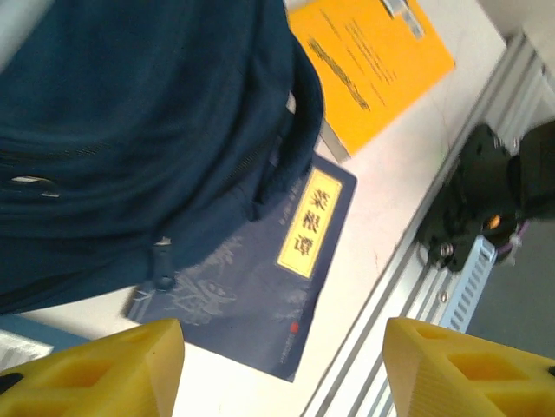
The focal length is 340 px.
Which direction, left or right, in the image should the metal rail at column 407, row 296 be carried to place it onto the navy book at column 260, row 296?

left

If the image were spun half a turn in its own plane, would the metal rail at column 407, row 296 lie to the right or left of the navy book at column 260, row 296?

left

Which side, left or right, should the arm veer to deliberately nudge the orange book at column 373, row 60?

right

